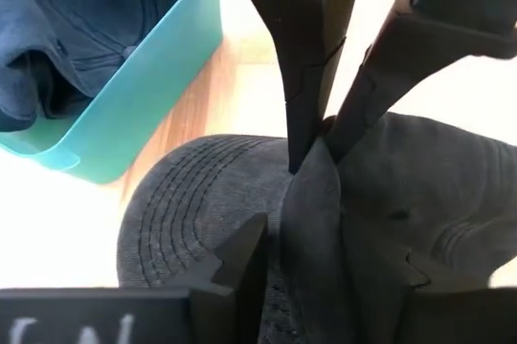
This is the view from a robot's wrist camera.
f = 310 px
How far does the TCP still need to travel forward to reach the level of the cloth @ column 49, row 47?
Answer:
6.6 centimeters
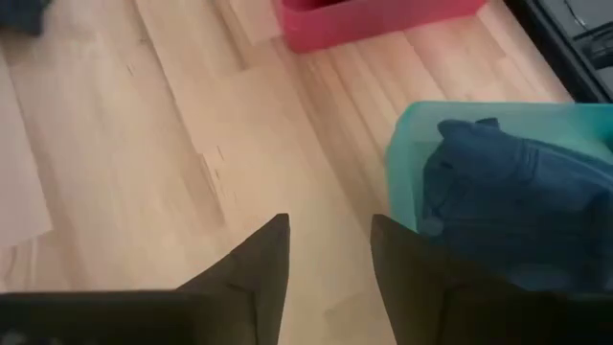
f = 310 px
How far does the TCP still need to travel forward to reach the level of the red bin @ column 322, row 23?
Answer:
23.0 centimeters
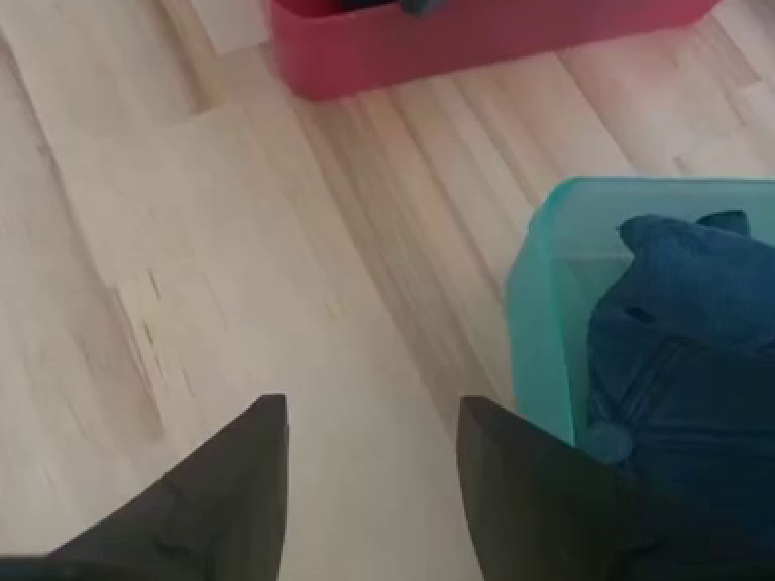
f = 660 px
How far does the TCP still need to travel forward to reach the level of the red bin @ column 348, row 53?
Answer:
21.2 centimeters
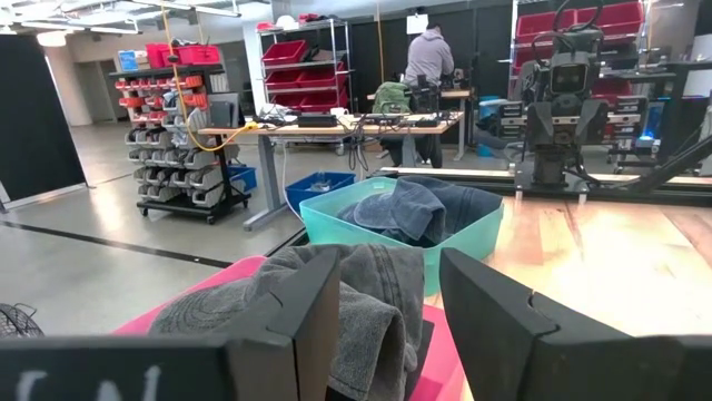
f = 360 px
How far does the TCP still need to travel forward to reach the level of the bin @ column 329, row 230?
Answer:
37.2 centimeters
